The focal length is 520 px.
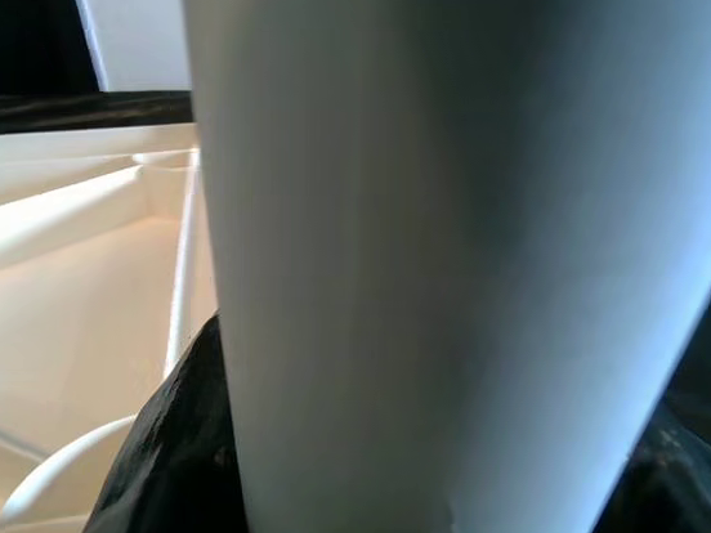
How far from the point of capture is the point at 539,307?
0.05m

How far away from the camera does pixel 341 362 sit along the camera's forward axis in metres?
0.05

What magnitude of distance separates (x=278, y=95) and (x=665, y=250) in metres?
0.04

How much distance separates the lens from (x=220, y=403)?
63mm

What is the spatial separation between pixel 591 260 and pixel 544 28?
22 mm

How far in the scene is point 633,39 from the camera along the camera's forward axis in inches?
1.63

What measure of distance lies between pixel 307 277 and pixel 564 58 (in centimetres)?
3.0

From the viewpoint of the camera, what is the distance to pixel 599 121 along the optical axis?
1.71 inches

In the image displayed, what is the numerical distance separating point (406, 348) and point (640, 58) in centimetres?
3.2

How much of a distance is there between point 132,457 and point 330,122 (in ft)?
0.15

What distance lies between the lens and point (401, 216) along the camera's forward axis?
0.05 metres

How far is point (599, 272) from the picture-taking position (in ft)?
0.17

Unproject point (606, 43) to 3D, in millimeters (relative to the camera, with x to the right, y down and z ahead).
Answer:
(20, -18, 41)

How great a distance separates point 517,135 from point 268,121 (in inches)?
0.88

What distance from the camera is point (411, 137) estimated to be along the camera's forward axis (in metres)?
0.04

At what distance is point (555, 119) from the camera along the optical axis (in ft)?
0.14

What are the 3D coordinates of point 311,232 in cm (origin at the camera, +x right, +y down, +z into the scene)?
(-0.4, -0.3, 5.0)

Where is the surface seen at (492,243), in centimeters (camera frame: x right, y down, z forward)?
(1.2, -0.2, 4.6)
